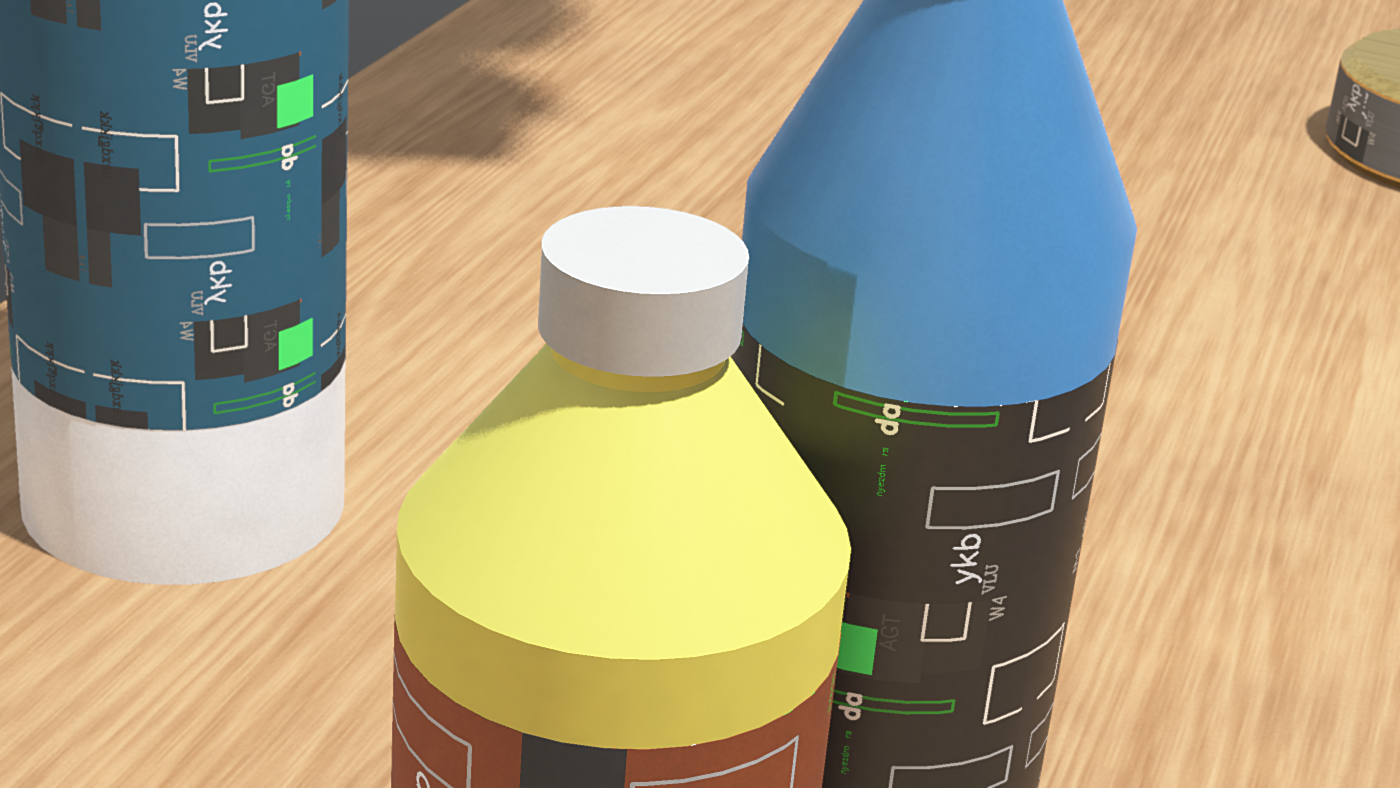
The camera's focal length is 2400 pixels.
Question: Measure how much further back point (54,301) is relative to the bottle seen at (620,546).
[1] 15.1 inches
[2] 3.1 inches
[3] 6.9 inches
Answer: 3

Question: I need to know which is nearer the camera, point (1326,417) or point (103,193).
[1] point (103,193)
[2] point (1326,417)
Answer: 1

Question: How far does the camera sit from point (5,722)?
[1] 19.4 inches
[2] 9.0 inches
[3] 41.6 inches
[4] 4.2 inches
Answer: 1

Question: What's farther from the viewpoint: point (320,278) or point (1358,78)?
[1] point (320,278)
[2] point (1358,78)
Answer: 2

Question: How far would I have to move to get from point (320,278) to the bottle seen at (620,546) in a straight line?
[1] 4.3 inches
[2] 8.2 inches
Answer: 2

Question: What's the distance to point (390,679) from the camera position?
[1] 10.3 inches
[2] 79.3 inches
[3] 20.3 inches
[4] 40.2 inches
Answer: 3

